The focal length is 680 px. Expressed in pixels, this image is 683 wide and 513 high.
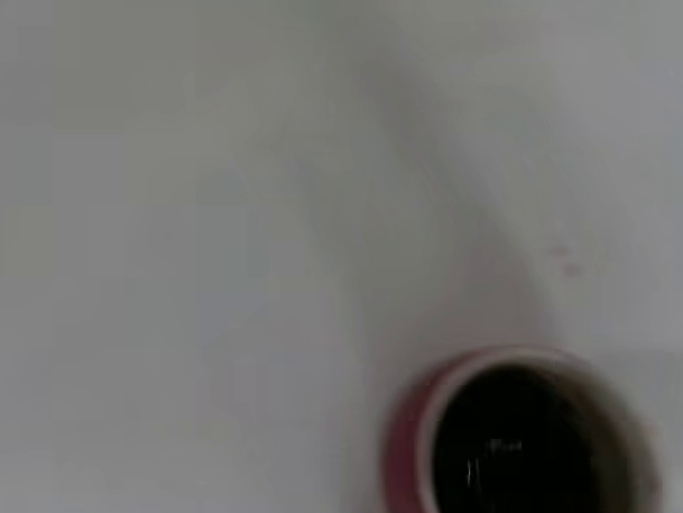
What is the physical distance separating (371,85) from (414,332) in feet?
0.409

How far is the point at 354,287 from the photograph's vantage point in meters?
0.310

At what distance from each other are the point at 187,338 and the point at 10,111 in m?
0.138

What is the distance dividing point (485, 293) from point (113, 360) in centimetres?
16.8

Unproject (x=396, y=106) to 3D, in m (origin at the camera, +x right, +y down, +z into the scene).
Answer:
(0.027, -0.074, 0.335)

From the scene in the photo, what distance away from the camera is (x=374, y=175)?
32.5cm

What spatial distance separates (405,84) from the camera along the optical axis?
0.339m

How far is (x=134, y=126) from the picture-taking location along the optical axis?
325 mm

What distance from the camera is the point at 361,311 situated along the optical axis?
0.307 m

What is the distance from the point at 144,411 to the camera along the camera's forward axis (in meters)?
0.291

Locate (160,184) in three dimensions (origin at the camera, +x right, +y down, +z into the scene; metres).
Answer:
(-0.084, -0.033, 0.318)

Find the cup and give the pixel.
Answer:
[406, 439]

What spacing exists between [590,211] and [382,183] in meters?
0.100

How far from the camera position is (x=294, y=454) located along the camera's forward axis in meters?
0.289

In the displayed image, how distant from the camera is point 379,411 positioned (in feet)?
0.969
